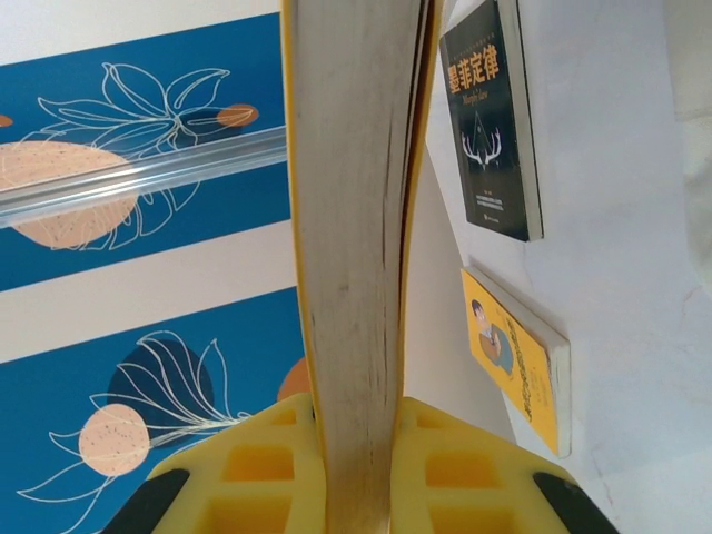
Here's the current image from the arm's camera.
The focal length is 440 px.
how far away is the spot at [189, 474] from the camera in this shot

6.3 centimetres

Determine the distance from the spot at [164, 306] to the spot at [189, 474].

66.6 centimetres

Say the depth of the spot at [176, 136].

62.8 centimetres

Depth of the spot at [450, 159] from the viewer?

56.7 centimetres

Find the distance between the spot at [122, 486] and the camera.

63.4 centimetres

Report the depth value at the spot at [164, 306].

67.2 centimetres

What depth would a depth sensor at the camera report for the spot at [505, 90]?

36.9 centimetres

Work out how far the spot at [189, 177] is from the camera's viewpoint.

69.5 centimetres

